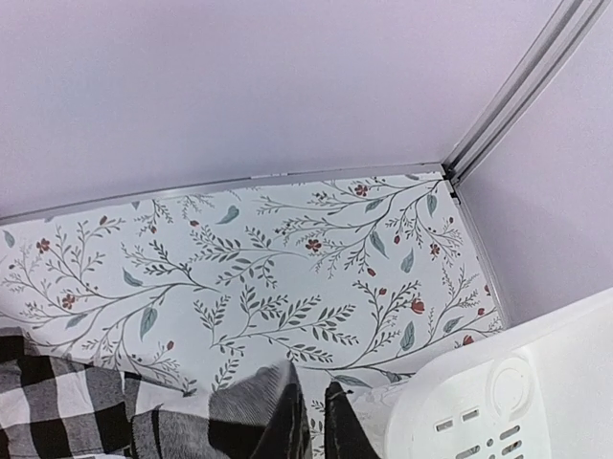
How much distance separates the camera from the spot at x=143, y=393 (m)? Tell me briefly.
Its depth is about 0.225 m.

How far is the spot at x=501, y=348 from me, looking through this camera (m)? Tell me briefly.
It's about 0.138 m away.

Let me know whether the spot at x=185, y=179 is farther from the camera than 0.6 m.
No.

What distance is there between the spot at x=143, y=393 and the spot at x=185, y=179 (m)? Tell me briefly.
0.219 m or so.

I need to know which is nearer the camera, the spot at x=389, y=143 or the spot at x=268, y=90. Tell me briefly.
The spot at x=268, y=90 is closest.

